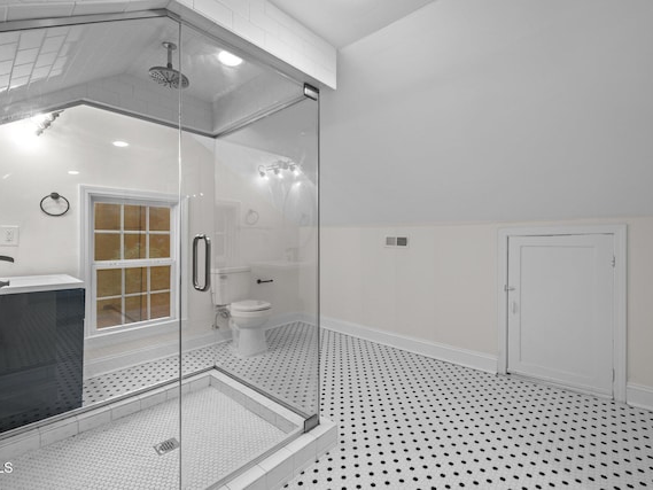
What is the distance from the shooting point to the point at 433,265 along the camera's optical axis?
10.8ft

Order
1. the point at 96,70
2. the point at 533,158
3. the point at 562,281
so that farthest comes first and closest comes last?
the point at 562,281 > the point at 533,158 > the point at 96,70

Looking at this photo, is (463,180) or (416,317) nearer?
(463,180)

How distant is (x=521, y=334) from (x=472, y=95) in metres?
2.00

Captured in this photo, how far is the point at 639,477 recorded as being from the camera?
155 cm

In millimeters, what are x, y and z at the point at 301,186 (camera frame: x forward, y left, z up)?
(1931, 143, 342)

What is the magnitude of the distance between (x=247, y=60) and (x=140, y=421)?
2.15 m

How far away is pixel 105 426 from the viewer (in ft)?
6.40

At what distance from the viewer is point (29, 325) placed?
1.64 meters

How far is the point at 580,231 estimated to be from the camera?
8.02 feet

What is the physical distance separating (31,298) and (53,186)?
1.77ft

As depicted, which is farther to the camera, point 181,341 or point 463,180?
point 463,180

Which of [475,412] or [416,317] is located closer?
[475,412]

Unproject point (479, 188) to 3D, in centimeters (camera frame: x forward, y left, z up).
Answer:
(259, -123, 45)

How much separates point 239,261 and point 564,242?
2.46 metres

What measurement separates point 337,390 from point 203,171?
6.03 ft

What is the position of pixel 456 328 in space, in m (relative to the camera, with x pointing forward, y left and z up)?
(3.10, -1.25, -0.80)

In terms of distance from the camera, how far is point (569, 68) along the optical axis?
1.65 m

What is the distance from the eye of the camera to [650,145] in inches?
70.5

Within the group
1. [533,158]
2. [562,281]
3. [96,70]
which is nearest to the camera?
[96,70]

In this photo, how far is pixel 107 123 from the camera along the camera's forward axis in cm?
177

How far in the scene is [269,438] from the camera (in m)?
1.78

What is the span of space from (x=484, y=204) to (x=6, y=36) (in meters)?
2.95
